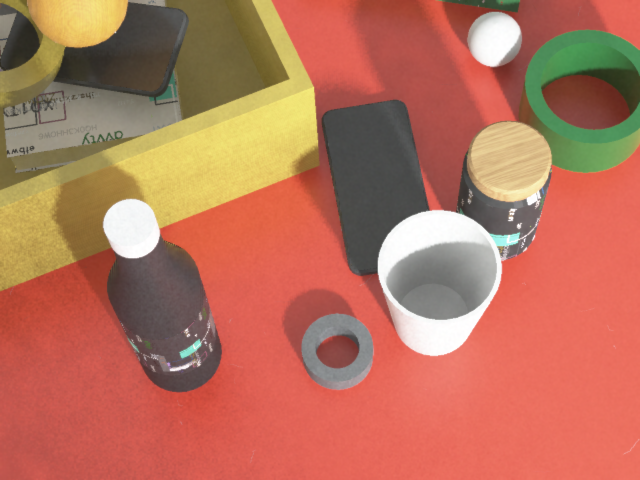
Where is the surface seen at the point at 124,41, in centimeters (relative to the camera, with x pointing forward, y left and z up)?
(100.3, 14.9, 15.1)

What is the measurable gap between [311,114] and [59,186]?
0.188m

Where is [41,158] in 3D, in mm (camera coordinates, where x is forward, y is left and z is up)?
(1022, 216, 63)

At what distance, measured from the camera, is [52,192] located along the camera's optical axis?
2.955 feet

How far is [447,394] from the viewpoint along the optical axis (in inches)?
37.46

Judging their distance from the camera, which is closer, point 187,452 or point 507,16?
point 187,452

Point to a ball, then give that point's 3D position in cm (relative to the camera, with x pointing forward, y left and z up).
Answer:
(494, 39), at (102.5, -13.6, 15.6)

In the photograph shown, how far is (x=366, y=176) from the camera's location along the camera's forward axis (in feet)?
3.332

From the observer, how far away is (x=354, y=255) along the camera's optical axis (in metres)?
0.989

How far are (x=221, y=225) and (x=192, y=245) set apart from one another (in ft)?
0.089

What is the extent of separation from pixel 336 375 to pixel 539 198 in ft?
0.624

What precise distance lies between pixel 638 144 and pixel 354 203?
8.90 inches

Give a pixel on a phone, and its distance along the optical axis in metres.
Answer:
(372, 176), 1.015 metres

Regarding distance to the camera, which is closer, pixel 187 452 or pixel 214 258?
pixel 187 452

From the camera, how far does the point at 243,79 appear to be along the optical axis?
3.479 ft

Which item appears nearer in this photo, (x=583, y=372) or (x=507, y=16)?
(x=583, y=372)

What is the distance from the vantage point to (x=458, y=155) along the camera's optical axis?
102.9 centimetres

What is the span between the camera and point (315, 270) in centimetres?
99.4

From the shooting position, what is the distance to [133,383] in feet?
3.159
